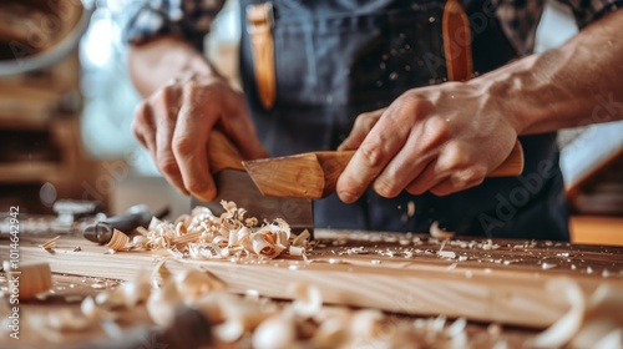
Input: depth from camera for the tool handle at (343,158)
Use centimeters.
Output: 82.8 cm or so.
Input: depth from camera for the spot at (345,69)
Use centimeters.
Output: 102.6 cm or so.
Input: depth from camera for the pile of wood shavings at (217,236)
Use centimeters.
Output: 80.7 cm or so.
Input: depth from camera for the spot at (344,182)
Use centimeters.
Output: 82.1 cm or so.
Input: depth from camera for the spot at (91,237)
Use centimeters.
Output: 84.3 cm or so.
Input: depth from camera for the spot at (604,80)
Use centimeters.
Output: 86.7 cm or so.
